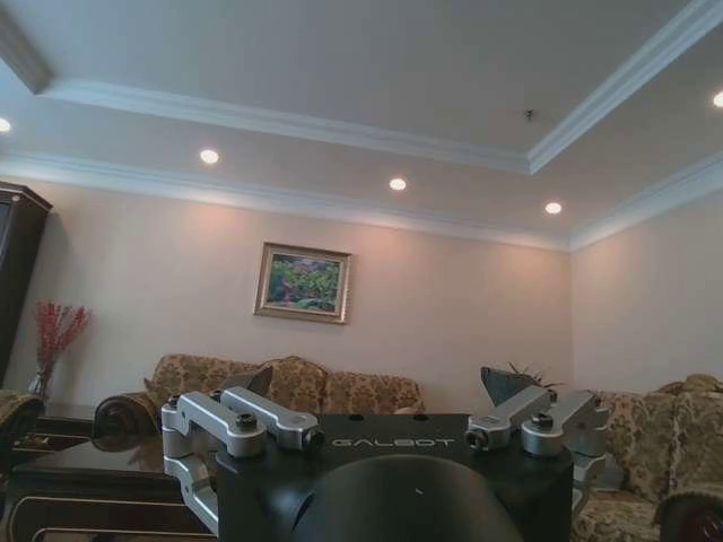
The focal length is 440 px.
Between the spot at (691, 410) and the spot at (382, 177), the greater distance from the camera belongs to the spot at (382, 177).
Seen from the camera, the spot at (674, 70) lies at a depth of 2.26 m.
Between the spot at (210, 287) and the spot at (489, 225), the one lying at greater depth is the spot at (489, 225).
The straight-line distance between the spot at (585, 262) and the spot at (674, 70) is 2.33 m.
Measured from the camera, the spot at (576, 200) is 3.85 m away.
